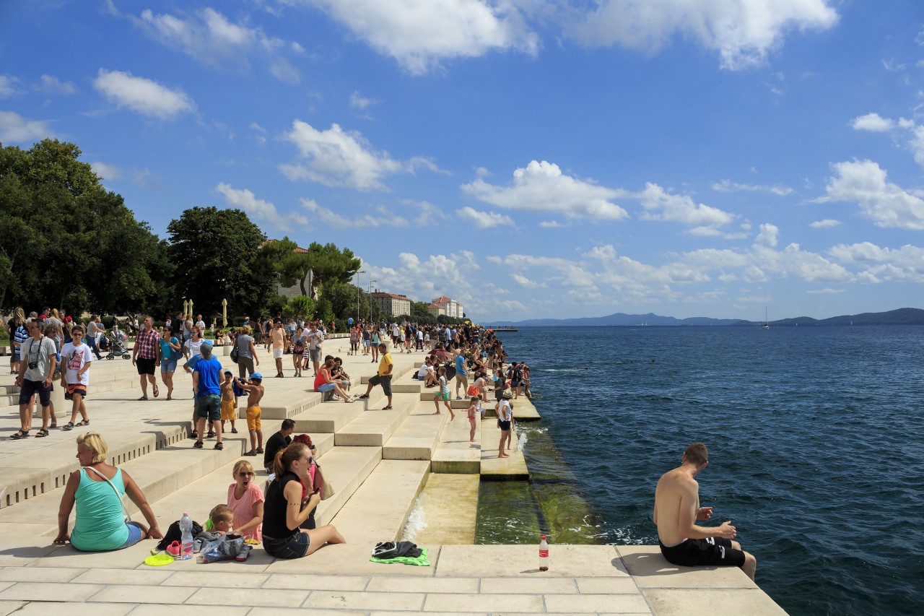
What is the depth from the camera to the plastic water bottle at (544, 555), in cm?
543.4
